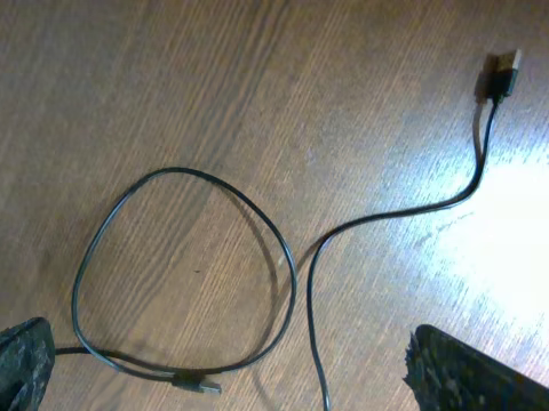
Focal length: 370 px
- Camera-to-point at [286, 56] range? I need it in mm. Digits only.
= 254
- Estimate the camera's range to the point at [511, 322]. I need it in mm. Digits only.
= 269
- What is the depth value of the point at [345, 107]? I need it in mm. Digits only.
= 257
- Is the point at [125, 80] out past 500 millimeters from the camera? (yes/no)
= No
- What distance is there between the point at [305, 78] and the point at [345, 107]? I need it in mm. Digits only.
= 34
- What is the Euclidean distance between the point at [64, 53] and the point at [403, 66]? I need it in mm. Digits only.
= 233
